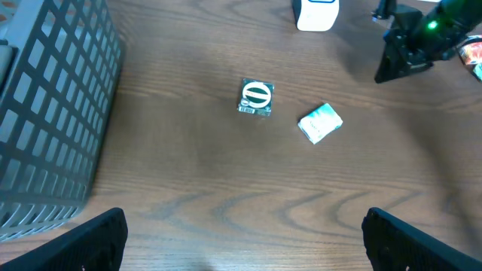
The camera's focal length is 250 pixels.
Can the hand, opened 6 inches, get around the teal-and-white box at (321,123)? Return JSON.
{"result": true}
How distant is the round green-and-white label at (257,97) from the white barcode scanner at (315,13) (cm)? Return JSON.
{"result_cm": 24.7}
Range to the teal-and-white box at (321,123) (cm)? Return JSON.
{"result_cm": 47.3}
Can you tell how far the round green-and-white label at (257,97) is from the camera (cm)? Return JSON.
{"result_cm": 47.7}
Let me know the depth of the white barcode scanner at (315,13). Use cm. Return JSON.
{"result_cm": 54.3}
